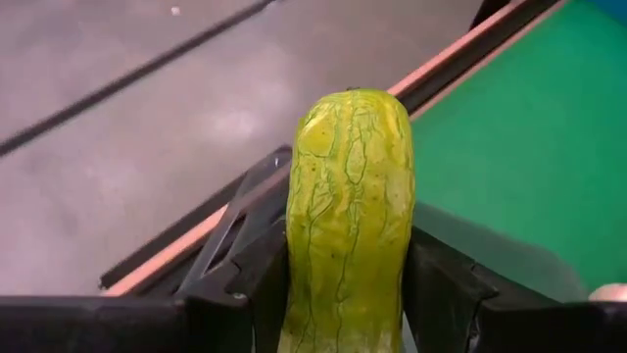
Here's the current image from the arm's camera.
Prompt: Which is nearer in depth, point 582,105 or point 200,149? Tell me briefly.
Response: I'd say point 582,105.

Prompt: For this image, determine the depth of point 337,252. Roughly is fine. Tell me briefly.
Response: Point 337,252 sits about 8 centimeters away.

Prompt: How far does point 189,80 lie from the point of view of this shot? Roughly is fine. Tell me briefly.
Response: About 143 centimeters.

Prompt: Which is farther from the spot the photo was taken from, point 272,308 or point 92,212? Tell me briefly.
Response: Point 92,212 is deeper.

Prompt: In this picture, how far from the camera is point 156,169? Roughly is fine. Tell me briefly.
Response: The depth is 124 centimeters.

